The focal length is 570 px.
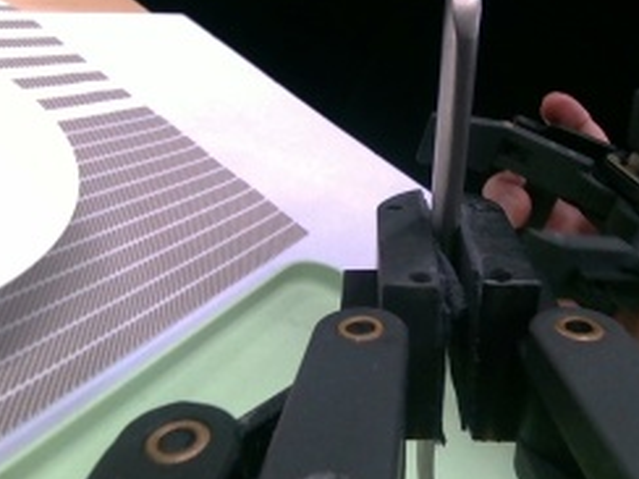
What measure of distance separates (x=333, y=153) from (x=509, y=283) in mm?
440

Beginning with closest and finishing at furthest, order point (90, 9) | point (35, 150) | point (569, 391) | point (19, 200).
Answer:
1. point (569, 391)
2. point (19, 200)
3. point (35, 150)
4. point (90, 9)

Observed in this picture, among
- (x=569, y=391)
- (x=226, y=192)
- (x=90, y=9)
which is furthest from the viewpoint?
(x=90, y=9)

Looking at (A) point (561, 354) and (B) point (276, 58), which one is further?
(B) point (276, 58)

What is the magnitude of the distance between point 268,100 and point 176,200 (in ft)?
0.679

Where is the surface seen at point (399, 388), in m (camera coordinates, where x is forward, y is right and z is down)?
(0.062, 0.009, 0.016)

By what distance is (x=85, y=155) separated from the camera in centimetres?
34.8

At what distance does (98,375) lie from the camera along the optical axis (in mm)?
241

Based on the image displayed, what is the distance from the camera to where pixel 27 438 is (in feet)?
0.691

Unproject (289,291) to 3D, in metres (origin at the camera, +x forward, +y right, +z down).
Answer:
(0.330, -0.016, 0.030)

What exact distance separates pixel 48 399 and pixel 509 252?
0.200 m

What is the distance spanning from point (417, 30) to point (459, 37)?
1072 millimetres

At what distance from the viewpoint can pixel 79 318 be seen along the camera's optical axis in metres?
0.259

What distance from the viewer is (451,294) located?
8.8cm

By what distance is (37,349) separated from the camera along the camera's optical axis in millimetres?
239

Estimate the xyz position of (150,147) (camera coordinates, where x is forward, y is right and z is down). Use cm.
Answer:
(38.5, -10.9, -6.0)

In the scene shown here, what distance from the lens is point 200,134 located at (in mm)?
428

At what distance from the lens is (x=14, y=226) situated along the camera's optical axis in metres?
0.240

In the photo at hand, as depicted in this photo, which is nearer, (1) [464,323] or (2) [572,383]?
(2) [572,383]

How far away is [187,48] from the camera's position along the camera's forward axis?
53.7 centimetres

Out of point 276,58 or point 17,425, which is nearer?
point 17,425

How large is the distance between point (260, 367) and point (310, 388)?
221 mm

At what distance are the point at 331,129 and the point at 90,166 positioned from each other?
0.843 feet
